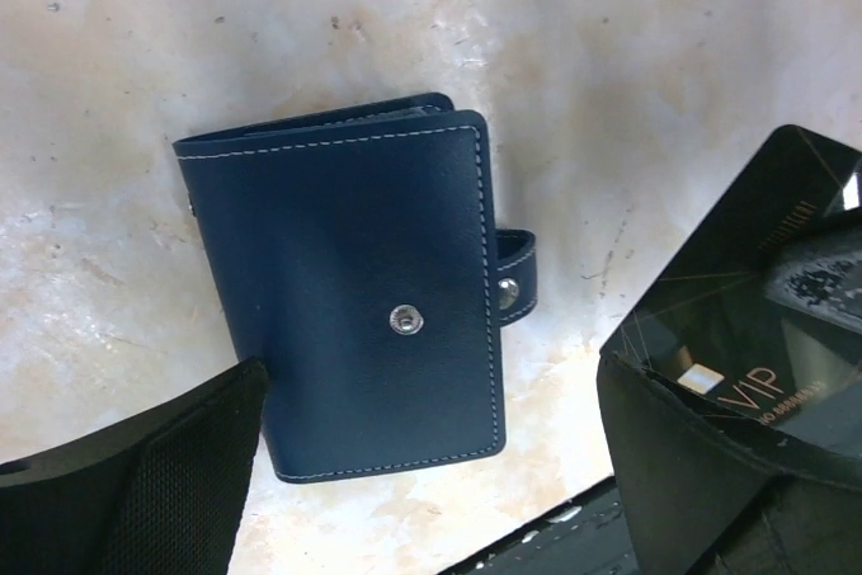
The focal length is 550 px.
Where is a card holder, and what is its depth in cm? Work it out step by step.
Position in the image: (376, 282)
Edges: (226, 319), (535, 257)
Span in the image = √((535 − 226)² + (319 − 257)²) = 315 px
Physical span ≈ 8.8 cm
Depth = focal length × physical span ÷ span in the image = 550 × 8.8 ÷ 315 = 15.4 cm
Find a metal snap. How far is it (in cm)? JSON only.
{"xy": [405, 319], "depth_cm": 14.8}
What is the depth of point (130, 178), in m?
0.14
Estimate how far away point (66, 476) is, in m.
0.07
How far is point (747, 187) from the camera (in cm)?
11.5
